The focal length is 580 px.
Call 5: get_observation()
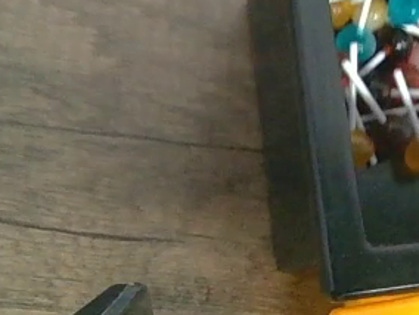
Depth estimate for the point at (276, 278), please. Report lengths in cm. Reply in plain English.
Roughly 19.2 cm from the viewpoint.
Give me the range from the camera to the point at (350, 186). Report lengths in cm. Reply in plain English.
Close to 12.0 cm.
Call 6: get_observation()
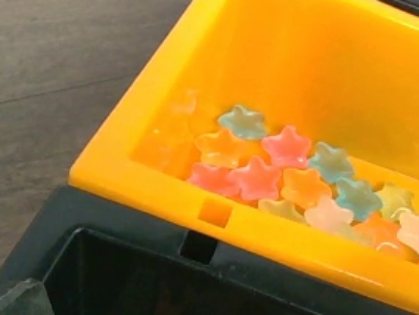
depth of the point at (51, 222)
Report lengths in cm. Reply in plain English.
That's 13.1 cm.
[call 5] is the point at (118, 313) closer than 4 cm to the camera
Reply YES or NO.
NO
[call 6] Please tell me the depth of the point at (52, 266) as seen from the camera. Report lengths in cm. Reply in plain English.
The depth is 12.5 cm.
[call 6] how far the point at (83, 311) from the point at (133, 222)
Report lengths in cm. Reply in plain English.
Somewhere around 3.4 cm.
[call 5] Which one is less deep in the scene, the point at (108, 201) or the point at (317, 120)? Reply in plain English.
The point at (317, 120) is closer.
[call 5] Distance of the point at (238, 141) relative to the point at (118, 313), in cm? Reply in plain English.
Best guess: 12.0 cm.
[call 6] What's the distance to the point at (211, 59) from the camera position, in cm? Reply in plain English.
Estimated at 20.6 cm.
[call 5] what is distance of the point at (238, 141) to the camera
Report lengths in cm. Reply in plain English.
Estimated at 20.2 cm.
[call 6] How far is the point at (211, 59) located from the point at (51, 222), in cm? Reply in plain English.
Around 9.5 cm.
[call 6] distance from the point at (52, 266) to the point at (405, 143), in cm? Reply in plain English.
Roughly 16.5 cm in a straight line.
